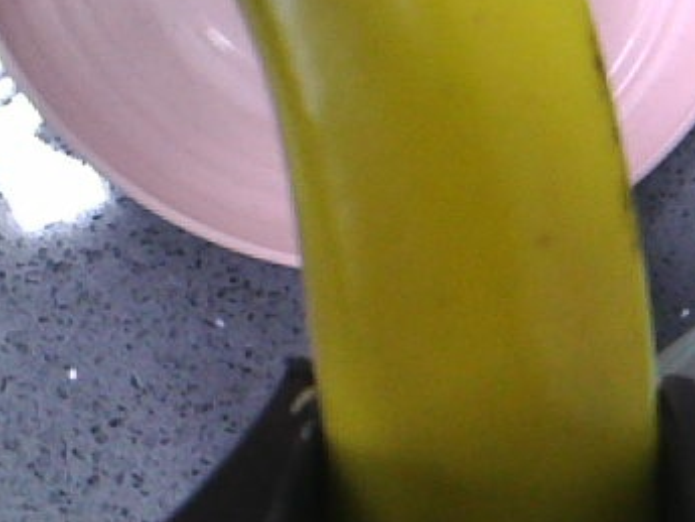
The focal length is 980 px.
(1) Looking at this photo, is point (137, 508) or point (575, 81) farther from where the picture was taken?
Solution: Point (137, 508)
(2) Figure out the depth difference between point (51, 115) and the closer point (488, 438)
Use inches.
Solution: Roughly 5.5 inches
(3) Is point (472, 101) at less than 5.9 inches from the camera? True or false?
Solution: True
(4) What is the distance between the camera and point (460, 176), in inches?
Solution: Roughly 3.4 inches
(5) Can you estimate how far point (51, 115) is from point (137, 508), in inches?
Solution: Roughly 3.9 inches
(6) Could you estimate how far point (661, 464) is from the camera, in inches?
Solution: Roughly 3.8 inches
